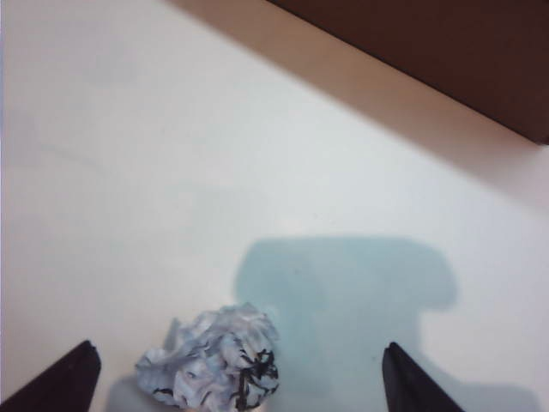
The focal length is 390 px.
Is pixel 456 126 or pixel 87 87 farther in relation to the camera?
pixel 87 87

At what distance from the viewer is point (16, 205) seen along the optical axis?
7.02 inches

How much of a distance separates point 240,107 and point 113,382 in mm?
127

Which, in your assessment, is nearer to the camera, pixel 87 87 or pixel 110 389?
pixel 110 389

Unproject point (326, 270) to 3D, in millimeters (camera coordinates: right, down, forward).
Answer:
(19, 26, 156)

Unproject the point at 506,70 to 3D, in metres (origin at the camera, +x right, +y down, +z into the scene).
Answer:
(0.081, -0.048, 0.141)

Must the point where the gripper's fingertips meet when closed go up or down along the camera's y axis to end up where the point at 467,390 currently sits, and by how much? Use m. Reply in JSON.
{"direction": "down", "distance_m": 0.029}

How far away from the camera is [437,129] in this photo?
169mm

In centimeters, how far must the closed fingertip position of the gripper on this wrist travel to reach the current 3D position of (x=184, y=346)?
5.5

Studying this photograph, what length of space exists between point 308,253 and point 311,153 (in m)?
0.04

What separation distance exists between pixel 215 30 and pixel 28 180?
11.4cm

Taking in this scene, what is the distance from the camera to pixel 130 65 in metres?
0.19

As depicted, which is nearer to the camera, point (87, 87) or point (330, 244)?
point (330, 244)

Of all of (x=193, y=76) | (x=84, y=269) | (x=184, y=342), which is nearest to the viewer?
(x=184, y=342)

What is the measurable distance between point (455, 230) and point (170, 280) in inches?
4.62

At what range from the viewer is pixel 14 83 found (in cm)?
19.9

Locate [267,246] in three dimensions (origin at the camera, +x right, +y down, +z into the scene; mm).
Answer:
(-5, 17, 162)

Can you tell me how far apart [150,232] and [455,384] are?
133 mm

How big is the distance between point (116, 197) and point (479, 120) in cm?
16.2

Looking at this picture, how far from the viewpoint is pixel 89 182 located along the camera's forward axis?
178 mm

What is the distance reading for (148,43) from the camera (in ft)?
0.65

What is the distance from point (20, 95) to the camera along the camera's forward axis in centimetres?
19.6

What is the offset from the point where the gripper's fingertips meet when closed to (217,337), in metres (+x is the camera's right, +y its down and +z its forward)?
(-0.014, 0.011, 0.046)

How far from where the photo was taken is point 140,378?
0.456ft

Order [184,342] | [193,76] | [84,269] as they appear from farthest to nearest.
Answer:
[193,76], [84,269], [184,342]

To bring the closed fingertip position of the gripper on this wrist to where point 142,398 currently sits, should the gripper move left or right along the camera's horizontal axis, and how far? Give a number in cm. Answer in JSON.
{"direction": "left", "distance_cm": 4.3}

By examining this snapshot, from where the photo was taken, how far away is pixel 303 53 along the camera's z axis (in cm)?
18.6
